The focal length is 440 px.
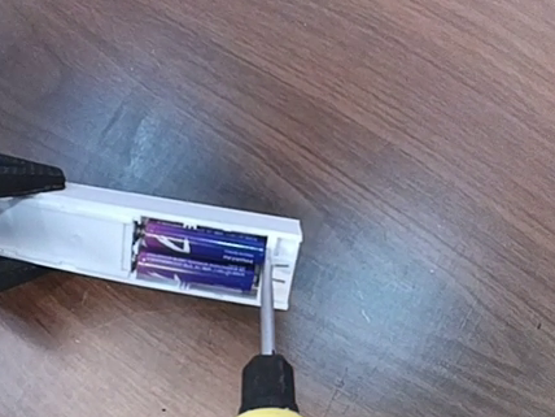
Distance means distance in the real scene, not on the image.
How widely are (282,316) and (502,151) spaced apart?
0.12m

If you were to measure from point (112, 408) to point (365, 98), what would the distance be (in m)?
0.18

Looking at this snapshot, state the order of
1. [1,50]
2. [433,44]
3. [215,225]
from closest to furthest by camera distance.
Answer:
[215,225] < [433,44] < [1,50]

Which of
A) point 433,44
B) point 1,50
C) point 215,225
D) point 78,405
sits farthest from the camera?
point 1,50

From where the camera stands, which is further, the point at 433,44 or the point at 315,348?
the point at 433,44

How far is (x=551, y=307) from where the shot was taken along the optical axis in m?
0.17

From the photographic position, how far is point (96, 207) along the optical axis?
5.71 inches

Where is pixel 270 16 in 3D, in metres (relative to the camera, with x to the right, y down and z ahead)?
(-0.003, -0.097, 0.208)

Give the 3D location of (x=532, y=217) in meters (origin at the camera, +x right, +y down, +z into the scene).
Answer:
(0.115, 0.004, 0.176)

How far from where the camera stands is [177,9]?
0.699 feet

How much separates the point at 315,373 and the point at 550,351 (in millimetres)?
106

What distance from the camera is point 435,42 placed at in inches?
7.83

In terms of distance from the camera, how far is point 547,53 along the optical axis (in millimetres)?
194

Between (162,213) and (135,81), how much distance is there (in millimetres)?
91

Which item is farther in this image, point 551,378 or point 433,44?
point 433,44

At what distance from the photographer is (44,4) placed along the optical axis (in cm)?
22.4

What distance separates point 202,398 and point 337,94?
145mm

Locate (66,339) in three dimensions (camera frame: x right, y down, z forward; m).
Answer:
(-0.095, 0.059, 0.178)

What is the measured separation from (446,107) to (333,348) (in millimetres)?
119

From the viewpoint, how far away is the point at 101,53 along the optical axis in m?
0.21

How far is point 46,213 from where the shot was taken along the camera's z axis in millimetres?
144

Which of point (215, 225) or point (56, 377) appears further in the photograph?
point (56, 377)

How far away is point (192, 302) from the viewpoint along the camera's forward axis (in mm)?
179
